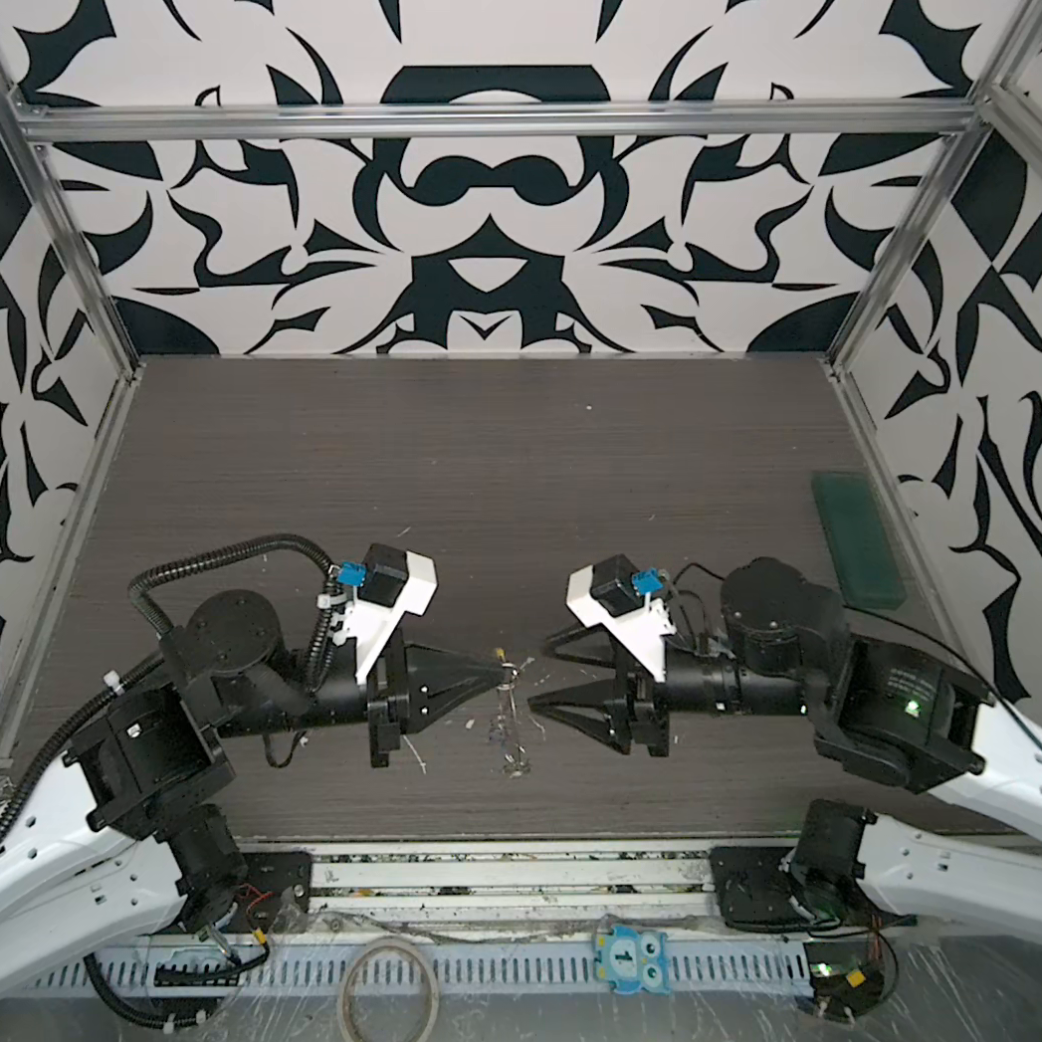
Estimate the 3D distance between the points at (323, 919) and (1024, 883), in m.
0.593
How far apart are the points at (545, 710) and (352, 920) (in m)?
0.356
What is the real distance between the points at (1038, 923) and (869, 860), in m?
0.120
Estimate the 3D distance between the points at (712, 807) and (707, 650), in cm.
38.4
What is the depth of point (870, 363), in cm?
123.0
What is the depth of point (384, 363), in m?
1.268
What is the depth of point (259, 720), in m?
0.516
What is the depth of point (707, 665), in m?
0.533
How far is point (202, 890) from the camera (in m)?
0.640
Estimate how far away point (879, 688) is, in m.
0.483
